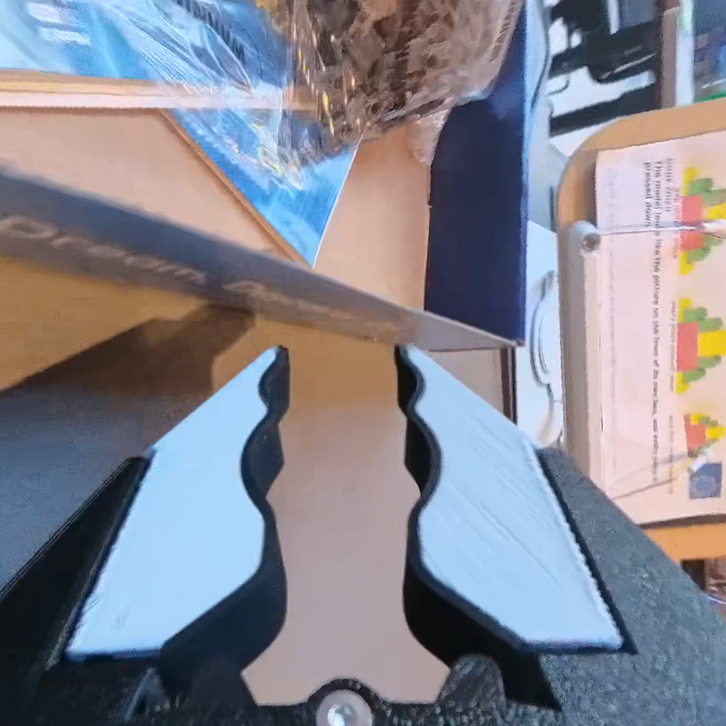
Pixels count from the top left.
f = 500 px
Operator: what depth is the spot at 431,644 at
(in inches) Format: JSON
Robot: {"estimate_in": 2.9}
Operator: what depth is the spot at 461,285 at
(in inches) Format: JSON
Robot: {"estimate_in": 11.2}
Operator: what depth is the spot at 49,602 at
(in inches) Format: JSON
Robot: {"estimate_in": 2.5}
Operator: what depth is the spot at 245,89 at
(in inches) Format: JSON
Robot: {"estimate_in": 6.9}
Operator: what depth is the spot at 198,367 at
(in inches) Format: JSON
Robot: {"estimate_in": 6.7}
